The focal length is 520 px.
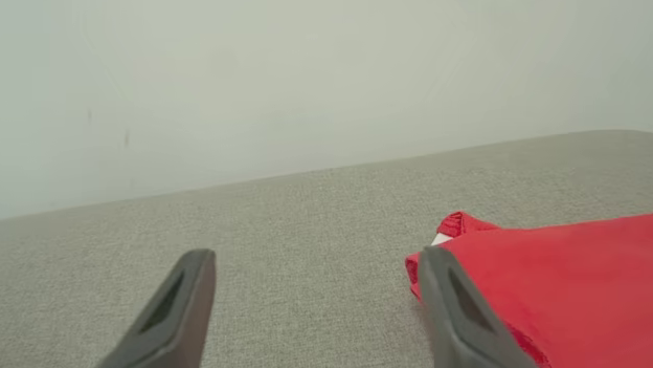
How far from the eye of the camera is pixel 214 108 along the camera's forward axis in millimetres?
598

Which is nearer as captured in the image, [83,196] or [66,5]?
[66,5]

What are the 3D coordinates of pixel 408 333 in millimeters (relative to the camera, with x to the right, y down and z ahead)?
(42, 78, 264)

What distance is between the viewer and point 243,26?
1.836ft

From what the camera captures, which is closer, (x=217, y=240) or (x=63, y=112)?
(x=217, y=240)

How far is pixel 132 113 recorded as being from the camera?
593mm

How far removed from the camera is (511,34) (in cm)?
58.6

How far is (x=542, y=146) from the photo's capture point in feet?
1.517

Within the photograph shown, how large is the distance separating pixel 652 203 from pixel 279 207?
27.0 centimetres

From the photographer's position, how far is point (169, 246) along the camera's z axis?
1.185 feet

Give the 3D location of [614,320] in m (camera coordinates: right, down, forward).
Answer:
(0.125, 0.059, 0.218)

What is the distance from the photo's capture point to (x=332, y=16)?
0.563 metres

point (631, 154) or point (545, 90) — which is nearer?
point (631, 154)

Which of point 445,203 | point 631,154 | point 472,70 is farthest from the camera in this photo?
point 472,70

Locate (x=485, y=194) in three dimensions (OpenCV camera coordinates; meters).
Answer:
(0.118, 0.008, 0.385)

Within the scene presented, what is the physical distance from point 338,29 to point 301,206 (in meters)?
0.254

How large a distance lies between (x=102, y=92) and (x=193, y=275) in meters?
0.545

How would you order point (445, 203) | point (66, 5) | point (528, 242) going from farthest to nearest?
point (66, 5) → point (445, 203) → point (528, 242)

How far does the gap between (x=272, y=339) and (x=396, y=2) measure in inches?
16.31

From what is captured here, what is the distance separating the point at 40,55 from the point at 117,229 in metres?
0.274

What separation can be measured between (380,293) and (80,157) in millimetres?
463

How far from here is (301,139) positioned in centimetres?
62.3

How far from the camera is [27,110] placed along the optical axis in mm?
581
